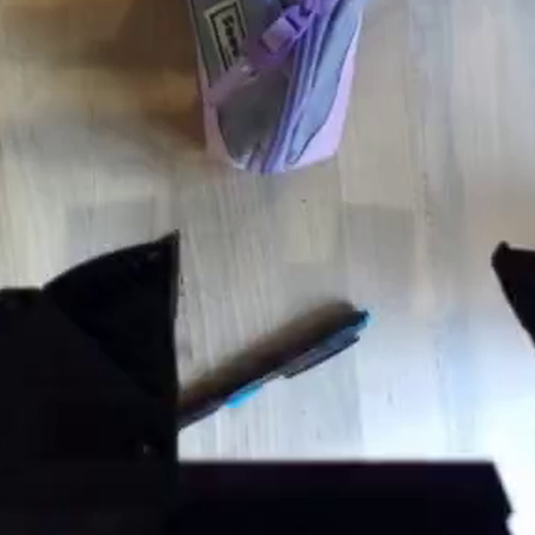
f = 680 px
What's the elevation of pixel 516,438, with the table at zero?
Relative to the table, the height of pixel 516,438 is 0.0 cm.
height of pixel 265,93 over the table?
Pixel 265,93 is 6.8 cm above the table.
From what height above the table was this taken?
The camera is 37.8 cm above the table.
